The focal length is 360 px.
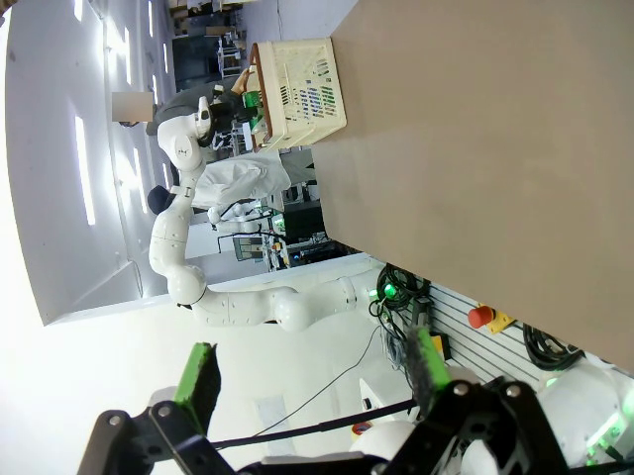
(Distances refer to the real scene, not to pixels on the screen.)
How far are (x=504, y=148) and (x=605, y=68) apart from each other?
7.27 inches

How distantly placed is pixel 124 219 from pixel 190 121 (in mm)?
2878

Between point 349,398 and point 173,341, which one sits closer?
point 173,341

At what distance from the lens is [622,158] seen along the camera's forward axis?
0.242 meters

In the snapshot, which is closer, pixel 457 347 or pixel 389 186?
pixel 389 186

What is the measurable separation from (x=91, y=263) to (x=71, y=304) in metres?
0.526

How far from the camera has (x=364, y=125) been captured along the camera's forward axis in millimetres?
802

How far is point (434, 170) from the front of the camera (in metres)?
0.574

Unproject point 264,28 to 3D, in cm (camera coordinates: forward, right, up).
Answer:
(400.8, -68.8, 278.7)

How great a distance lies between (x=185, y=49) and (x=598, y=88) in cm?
629.8

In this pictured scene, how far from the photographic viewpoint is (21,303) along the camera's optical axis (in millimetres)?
1587

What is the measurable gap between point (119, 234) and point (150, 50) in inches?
122.29

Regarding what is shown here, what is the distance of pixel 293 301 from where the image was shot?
3.509 ft

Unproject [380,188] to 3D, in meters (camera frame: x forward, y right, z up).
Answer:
(0.792, 0.142, 0.127)

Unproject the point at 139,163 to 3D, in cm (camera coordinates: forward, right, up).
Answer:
(410.5, -226.2, 103.3)

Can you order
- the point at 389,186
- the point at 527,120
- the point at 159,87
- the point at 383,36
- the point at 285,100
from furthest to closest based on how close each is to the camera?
the point at 159,87
the point at 285,100
the point at 389,186
the point at 383,36
the point at 527,120

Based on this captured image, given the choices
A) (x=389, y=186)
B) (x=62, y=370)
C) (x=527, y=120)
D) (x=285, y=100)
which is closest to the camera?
(x=527, y=120)

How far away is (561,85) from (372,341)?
1748mm

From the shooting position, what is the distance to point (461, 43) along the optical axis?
417mm

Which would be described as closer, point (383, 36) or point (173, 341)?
point (383, 36)

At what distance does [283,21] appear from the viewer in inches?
127.57

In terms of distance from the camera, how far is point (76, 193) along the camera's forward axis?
2.451 meters

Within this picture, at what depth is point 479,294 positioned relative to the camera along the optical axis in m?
0.521
